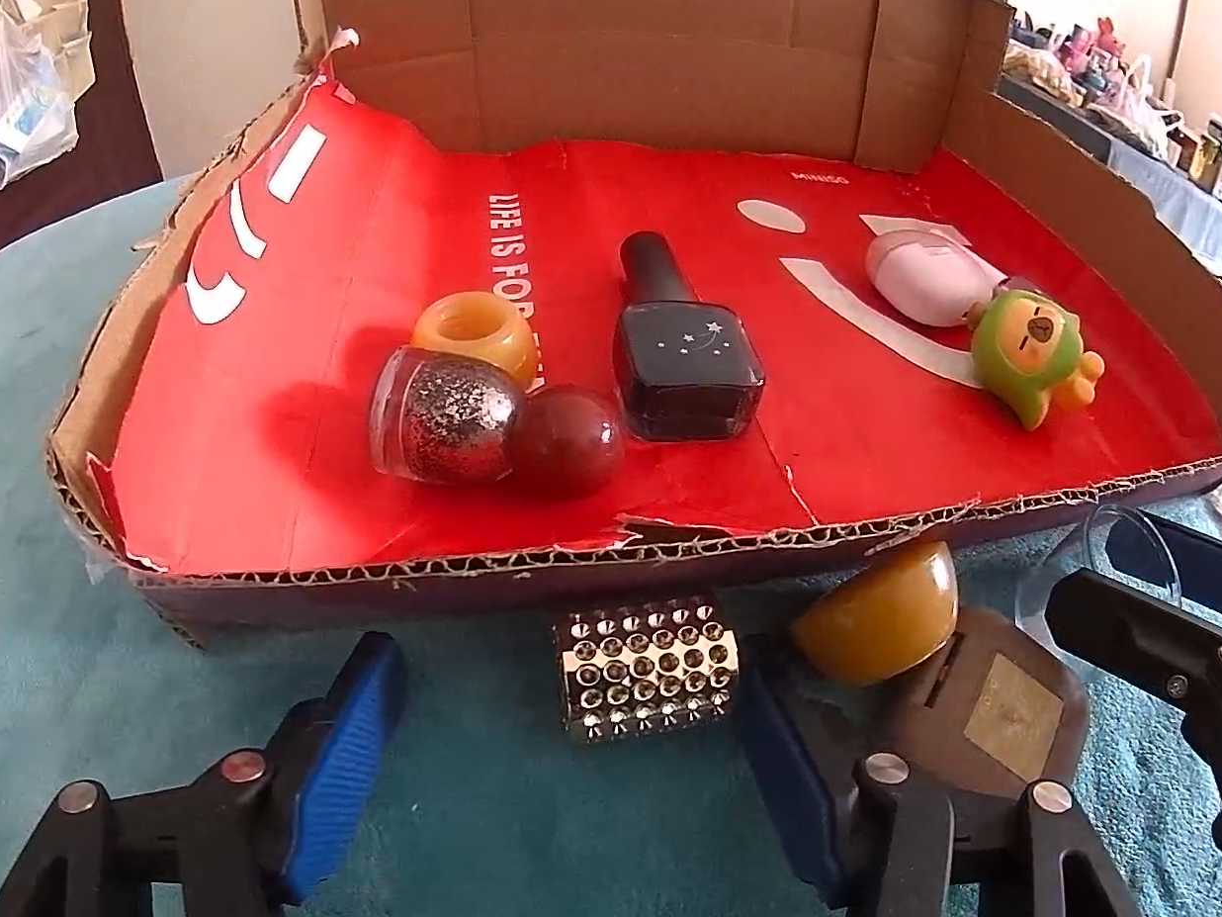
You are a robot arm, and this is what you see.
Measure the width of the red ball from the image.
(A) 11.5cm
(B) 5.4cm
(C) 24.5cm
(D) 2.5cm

D

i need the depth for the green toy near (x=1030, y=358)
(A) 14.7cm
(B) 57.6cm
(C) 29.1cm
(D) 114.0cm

A

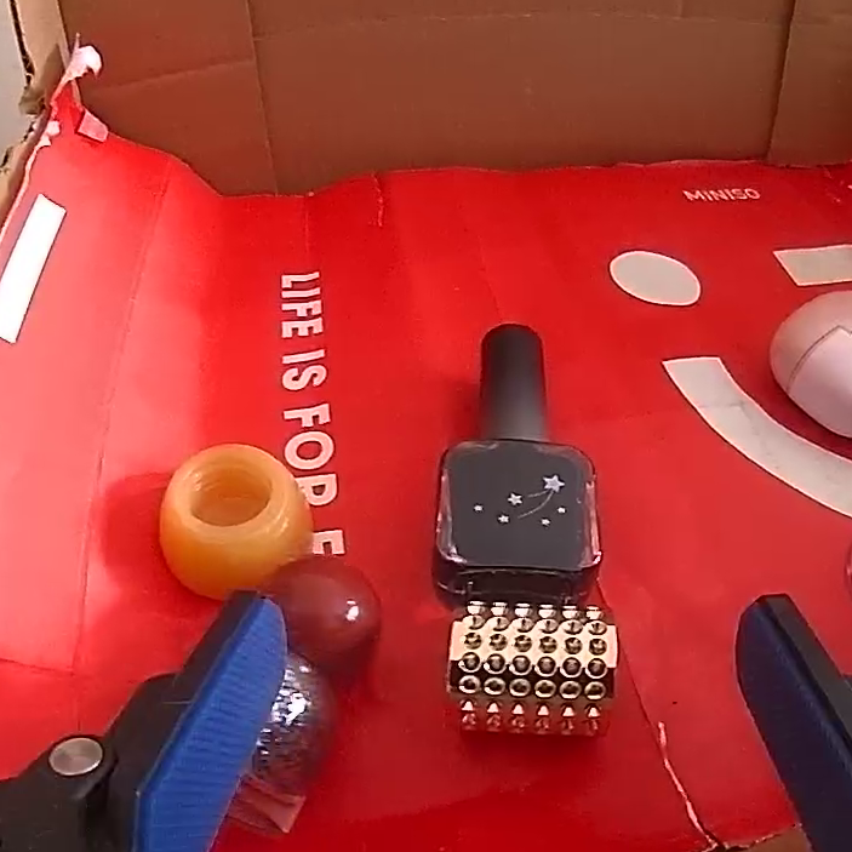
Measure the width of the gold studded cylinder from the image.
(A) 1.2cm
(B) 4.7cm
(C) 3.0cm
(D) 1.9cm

C

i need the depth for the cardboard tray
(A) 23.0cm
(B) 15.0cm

A

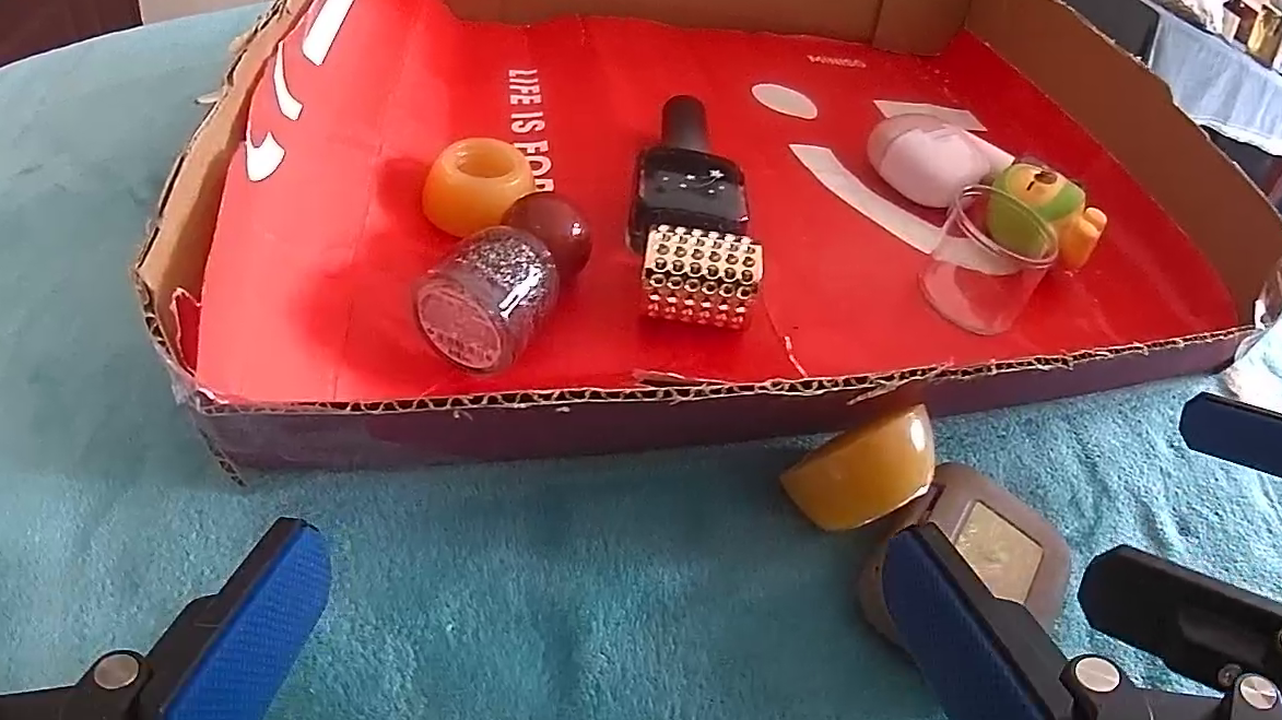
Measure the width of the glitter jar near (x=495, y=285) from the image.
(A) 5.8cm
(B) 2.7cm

B

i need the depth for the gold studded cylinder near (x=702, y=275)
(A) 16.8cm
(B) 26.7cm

A

